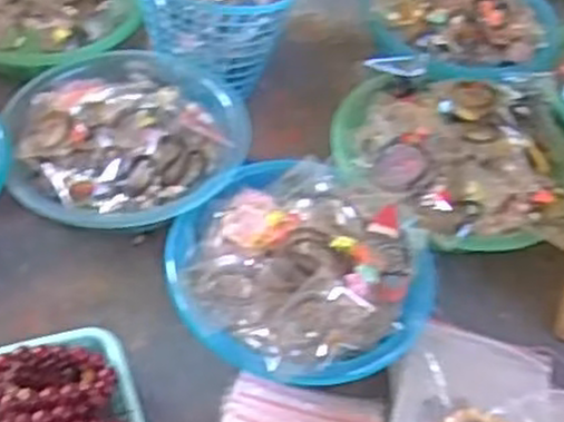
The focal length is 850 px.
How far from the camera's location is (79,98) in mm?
854

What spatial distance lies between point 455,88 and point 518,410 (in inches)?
13.57

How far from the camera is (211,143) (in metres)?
0.815

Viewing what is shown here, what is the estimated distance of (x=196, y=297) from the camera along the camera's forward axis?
2.286ft

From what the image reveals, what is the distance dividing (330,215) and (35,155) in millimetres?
291

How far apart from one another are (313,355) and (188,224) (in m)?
0.161

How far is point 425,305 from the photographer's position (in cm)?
73.4

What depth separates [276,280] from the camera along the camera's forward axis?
71.2cm

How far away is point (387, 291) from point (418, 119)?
210mm

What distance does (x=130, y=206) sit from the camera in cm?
77.4

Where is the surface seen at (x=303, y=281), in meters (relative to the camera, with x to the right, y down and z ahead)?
(0.017, 0.058, 0.708)

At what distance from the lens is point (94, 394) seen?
64.4cm

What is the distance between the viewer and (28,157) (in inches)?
31.59

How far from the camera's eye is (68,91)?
2.813 feet

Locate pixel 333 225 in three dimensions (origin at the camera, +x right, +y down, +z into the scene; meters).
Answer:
(0.044, 0.012, 0.753)

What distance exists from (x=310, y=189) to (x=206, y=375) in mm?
194

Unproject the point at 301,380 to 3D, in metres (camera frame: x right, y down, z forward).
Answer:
(0.014, 0.132, 0.673)
